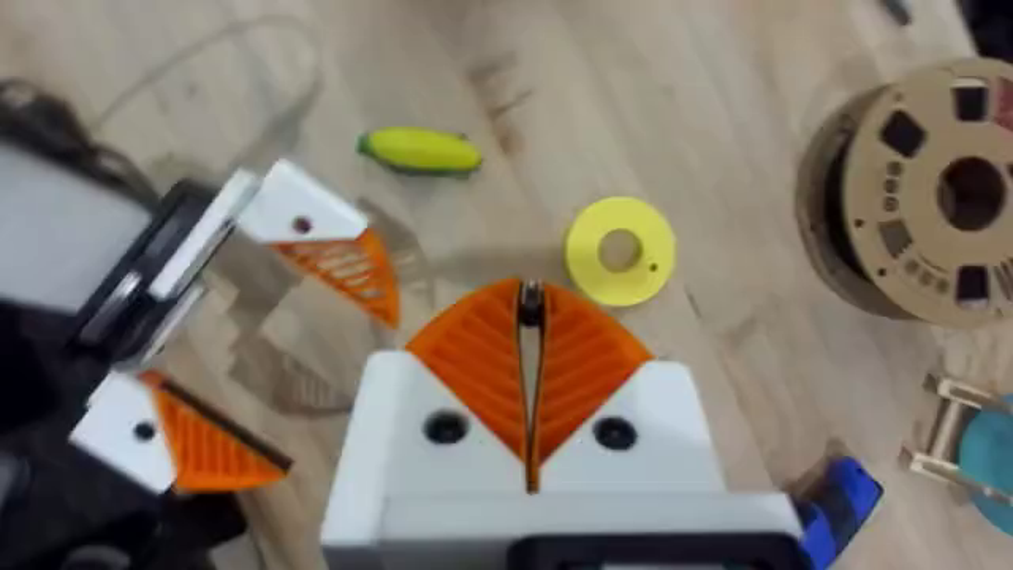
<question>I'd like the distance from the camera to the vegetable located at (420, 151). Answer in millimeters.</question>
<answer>433 millimeters</answer>
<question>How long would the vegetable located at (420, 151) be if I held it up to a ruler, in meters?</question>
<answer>0.093 meters</answer>
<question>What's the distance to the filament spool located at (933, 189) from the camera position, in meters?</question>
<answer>0.430 meters</answer>
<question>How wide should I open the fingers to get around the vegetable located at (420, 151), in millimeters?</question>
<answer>34 millimeters</answer>
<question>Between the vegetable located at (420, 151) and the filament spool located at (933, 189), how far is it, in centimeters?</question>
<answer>38.3 centimeters</answer>
